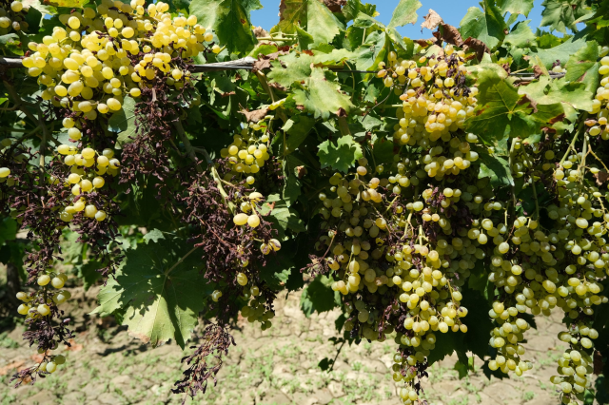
the pale yellow grape cluster @ [400, 259] length estimate (cm):
30.2
lens-to-grape bunch @ [86, 179] distance (cm):
62.4
required jaw opening for the grape bunch @ [86, 179] (cm):
6.8
the grape leaf @ [157, 291] width, estimated (cm):
15.1
width (the pale yellow grape cluster @ [400, 259]) (cm):
16.7
